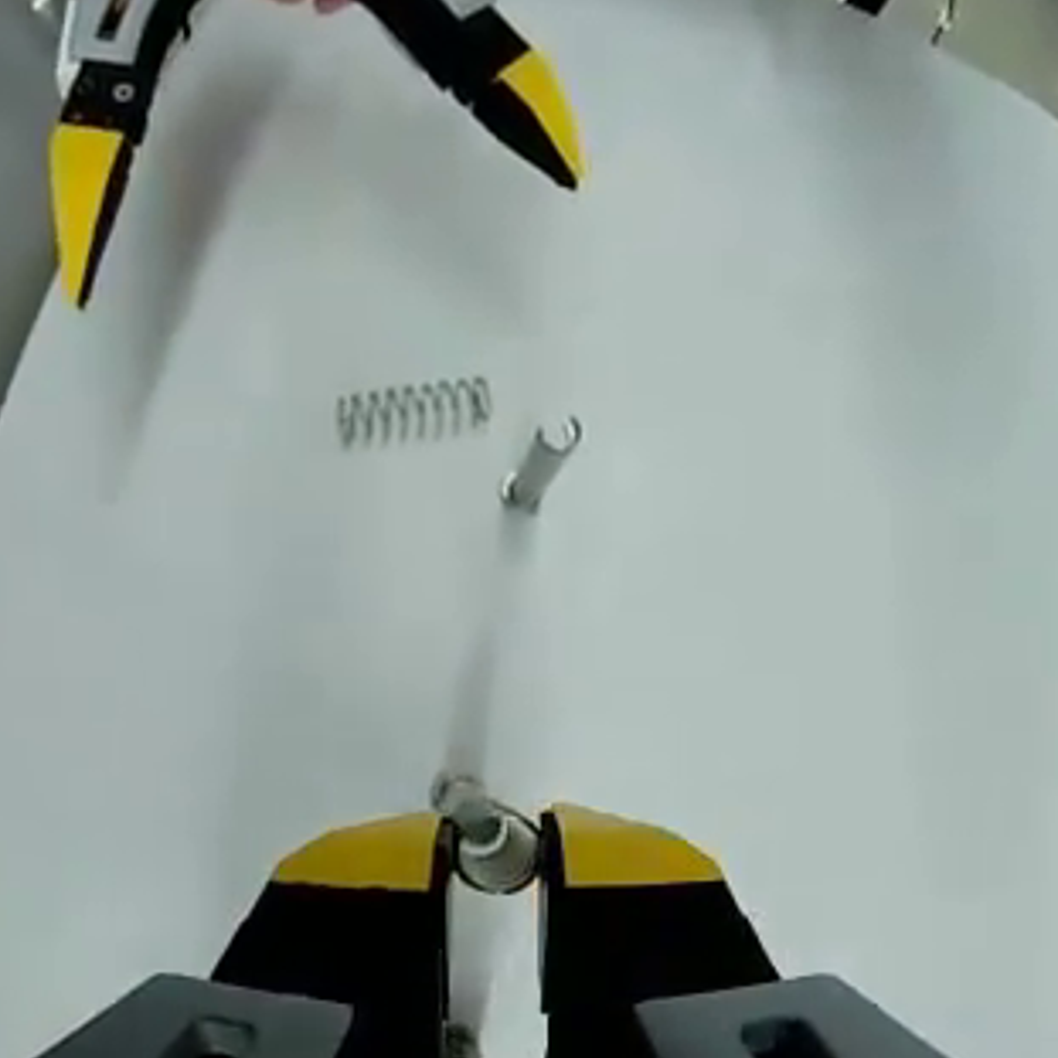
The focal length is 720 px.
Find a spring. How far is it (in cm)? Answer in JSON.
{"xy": [447, 409], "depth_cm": 25.5}
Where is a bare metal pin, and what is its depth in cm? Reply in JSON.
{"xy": [546, 460], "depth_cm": 20.1}
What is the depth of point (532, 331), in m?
0.269
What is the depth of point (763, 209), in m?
0.307
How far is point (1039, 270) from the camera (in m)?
0.334
